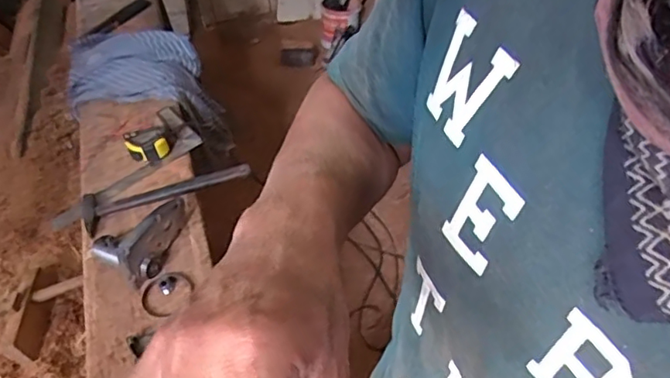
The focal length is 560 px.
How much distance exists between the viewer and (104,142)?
3.583ft

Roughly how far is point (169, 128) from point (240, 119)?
117.0 cm

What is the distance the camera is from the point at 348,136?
403 mm

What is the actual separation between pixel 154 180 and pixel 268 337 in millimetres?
869

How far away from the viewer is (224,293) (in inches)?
9.36

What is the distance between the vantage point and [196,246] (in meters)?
0.914

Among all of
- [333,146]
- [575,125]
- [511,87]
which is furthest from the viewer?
[333,146]

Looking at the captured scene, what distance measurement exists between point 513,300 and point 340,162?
0.485ft

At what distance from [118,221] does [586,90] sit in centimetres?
86.9

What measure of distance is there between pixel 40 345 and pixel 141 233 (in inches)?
13.07

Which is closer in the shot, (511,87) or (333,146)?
(511,87)

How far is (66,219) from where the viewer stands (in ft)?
3.213

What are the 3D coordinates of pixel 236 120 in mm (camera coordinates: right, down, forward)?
(-392, -272, 2228)

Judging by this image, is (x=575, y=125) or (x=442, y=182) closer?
(x=575, y=125)

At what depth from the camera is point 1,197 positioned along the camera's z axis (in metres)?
1.218

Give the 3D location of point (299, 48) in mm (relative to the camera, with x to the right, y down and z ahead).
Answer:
(-164, -653, 2609)

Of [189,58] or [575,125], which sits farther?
[189,58]

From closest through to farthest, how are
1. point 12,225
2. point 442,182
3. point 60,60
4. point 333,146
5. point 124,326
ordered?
point 442,182
point 333,146
point 124,326
point 12,225
point 60,60

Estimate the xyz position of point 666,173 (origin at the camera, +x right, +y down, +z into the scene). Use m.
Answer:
(0.110, -0.005, 0.185)

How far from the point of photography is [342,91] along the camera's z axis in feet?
1.412

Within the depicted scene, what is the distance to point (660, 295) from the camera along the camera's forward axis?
198mm

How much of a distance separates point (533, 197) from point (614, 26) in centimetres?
9.8

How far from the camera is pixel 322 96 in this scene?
0.431 metres
